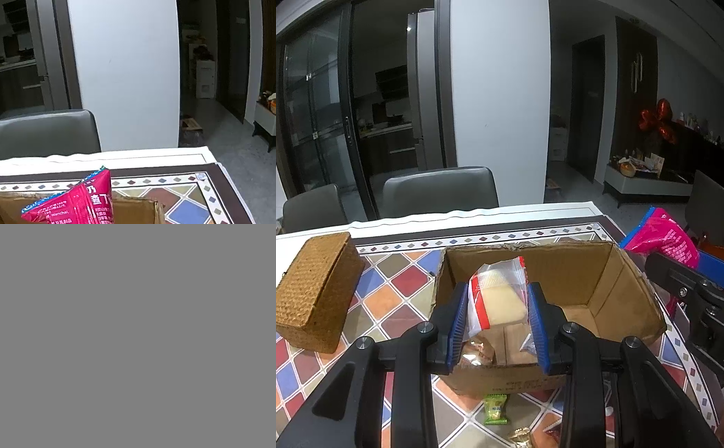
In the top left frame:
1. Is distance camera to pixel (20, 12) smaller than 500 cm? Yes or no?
Yes
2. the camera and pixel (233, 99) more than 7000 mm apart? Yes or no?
No
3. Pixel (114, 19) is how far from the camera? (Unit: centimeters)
122.7 cm
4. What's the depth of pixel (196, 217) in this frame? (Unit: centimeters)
41.0 cm
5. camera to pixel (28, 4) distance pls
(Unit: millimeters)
1356 mm
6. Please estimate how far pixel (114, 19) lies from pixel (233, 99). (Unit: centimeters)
228.0 cm
